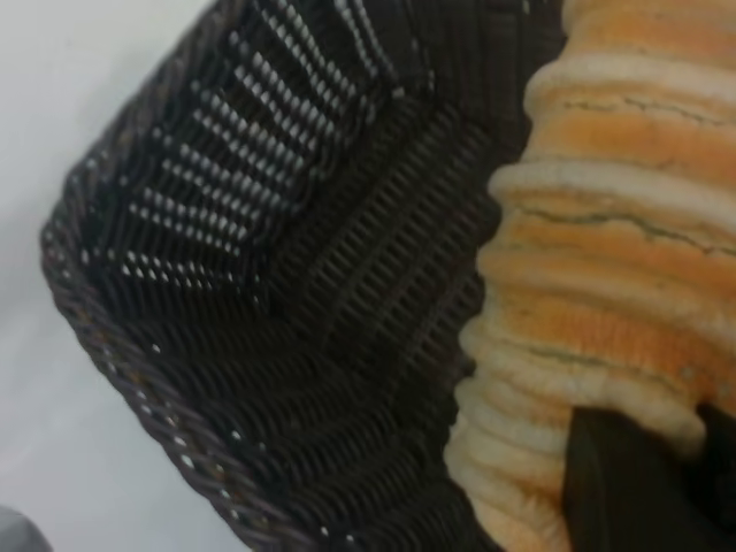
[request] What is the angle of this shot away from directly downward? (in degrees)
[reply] Roughly 28 degrees.
